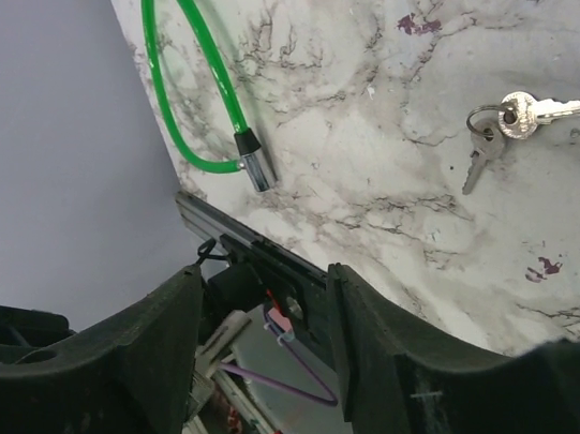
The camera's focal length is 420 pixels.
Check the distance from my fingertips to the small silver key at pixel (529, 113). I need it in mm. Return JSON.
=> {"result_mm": 128}
